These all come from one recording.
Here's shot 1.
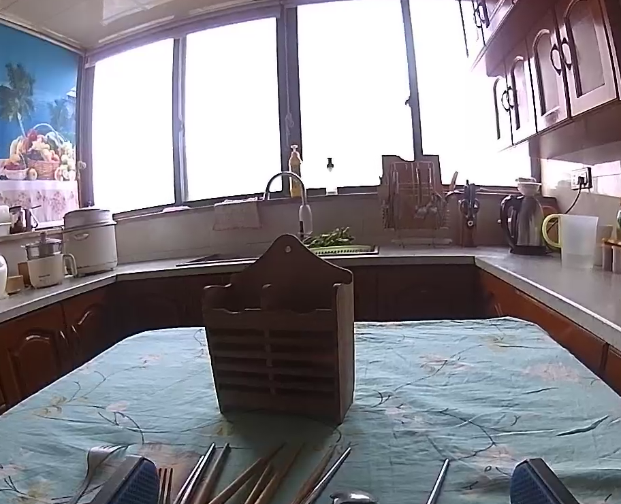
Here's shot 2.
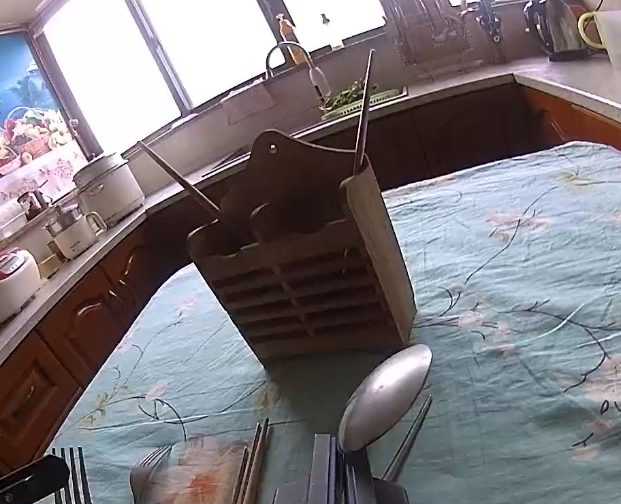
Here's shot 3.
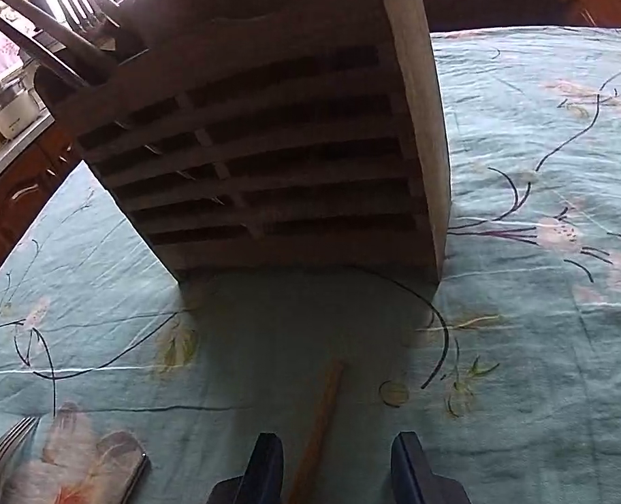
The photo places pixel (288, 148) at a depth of 0.13m.
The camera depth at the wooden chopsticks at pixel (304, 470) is 0.11m.
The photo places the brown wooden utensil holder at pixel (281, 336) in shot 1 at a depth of 0.38m.
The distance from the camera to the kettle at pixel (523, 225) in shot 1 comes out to 1.38m.
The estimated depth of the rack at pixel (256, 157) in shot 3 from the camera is 0.14m.
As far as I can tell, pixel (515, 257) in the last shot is 0.15m from the camera.
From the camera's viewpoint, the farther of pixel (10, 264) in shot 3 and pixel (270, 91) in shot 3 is pixel (10, 264) in shot 3.
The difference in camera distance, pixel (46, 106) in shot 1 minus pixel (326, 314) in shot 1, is 1.59m.
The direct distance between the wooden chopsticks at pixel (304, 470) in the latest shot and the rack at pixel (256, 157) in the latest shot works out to 0.10m.
